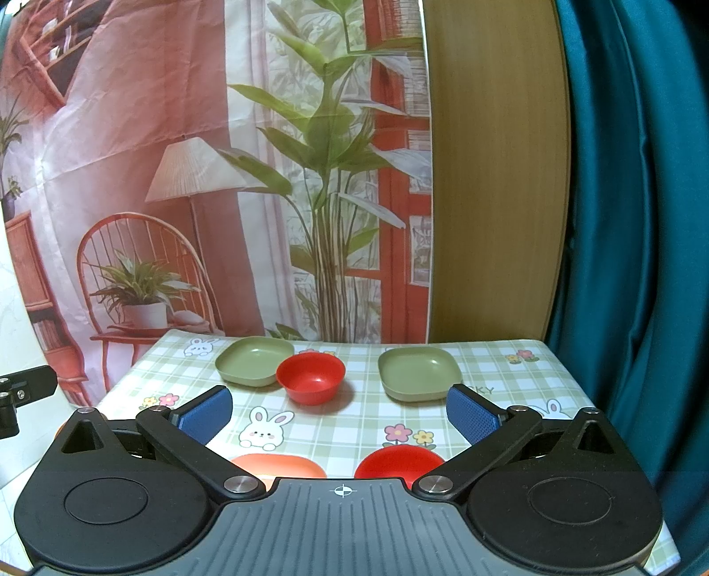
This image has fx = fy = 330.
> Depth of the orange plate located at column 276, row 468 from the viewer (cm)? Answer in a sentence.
The orange plate located at column 276, row 468 is at a depth of 40.7 centimetres.
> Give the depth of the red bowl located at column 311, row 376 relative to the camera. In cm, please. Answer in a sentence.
Seen from the camera, the red bowl located at column 311, row 376 lies at a depth of 59.4 centimetres.
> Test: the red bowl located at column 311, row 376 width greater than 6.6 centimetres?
Yes.
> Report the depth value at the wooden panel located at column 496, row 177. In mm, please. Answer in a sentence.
The wooden panel located at column 496, row 177 sits 592 millimetres from the camera.
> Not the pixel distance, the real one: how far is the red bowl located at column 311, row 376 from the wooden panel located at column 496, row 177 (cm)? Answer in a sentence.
Between the red bowl located at column 311, row 376 and the wooden panel located at column 496, row 177, the distance is 54.6 centimetres.
